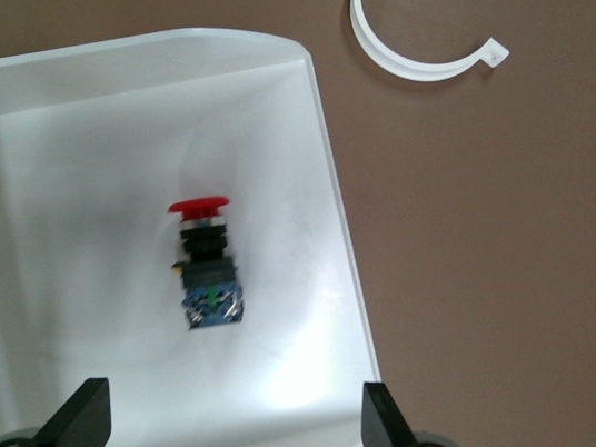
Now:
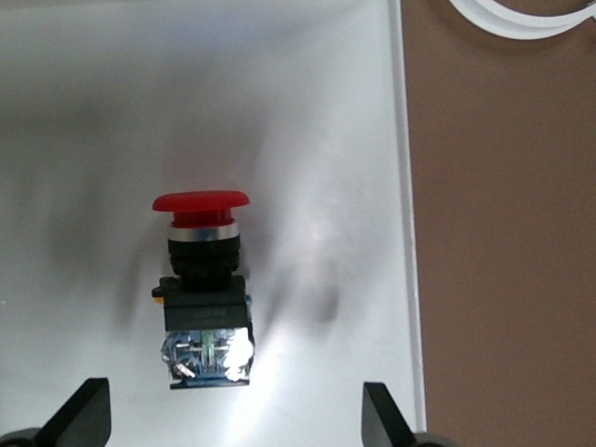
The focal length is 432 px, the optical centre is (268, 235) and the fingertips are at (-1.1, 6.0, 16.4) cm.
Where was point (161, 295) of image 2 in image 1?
[179, 266]
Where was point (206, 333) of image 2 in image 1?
[209, 288]
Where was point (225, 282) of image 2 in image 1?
[219, 254]
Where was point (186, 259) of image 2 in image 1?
[192, 240]
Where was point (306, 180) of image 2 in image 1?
[268, 191]
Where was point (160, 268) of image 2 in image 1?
[176, 257]
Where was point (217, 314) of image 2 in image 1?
[215, 274]
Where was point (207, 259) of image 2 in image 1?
[206, 239]
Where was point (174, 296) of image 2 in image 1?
[187, 265]
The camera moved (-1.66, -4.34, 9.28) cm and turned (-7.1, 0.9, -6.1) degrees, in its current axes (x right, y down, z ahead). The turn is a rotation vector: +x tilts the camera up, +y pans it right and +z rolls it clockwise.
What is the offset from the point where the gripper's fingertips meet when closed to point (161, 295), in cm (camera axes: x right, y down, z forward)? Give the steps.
Same point in image 1: (179, 266)
Lens distortion: small
Without the rotation = (179, 266) rotated by (7.1, -0.9, 6.1) degrees = (172, 202)
Parallax in y = 202 - 295 = -93 px
Pixels from centre = 202 - 235 = -33 px
Depth = (focal length * move down - pixels from centre * move ahead) / parallax = (432 * (-4.34) - (-33) * 9.28) / (-93) = (-1874.88 - (-306.24)) / (-93) = -1568.64 / (-93) = 16.9 cm
Right of the camera = (x - centre x) * depth / focal length = (161 - 268) * 16.9 / 432 = -4.2 cm
Down from the camera = (y - centre y) * depth / focal length = (295 - 235) * 16.9 / 432 = 2.3 cm
Offset = (right, down, depth) - fingertips = (-4.2, 2.3, 16.9) - (-1.1, 6.0, 16.4) = (-3.1, -3.7, 0.5) cm
Is that point where the fingertips would close? no
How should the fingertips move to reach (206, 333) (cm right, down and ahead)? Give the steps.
Same point in image 1: (209, 288)
Lens distortion: small
Without the rotation = (209, 288) rotated by (7.1, -0.9, 6.1) degrees = (200, 227)
Parallax in y = 227 - 333 = -106 px
Pixels from centre = 227 - 235 = -8 px
Depth = (focal length * move down - pixels from centre * move ahead) / parallax = (432 * (-4.34) - (-8) * 9.28) / (-106) = (-1874.88 - (-74.24)) / (-106) = -1800.64 / (-106) = 17.0 cm
Right of the camera = (x - centre x) * depth / focal length = (206 - 268) * 17.0 / 432 = -2.4 cm
Down from the camera = (y - centre y) * depth / focal length = (333 - 235) * 17.0 / 432 = 3.9 cm
Offset = (right, down, depth) - fingertips = (-2.4, 3.9, 17.0) - (-1.1, 6.0, 16.4) = (-1.3, -2.1, 0.6) cm
Is that point where the fingertips would close? no
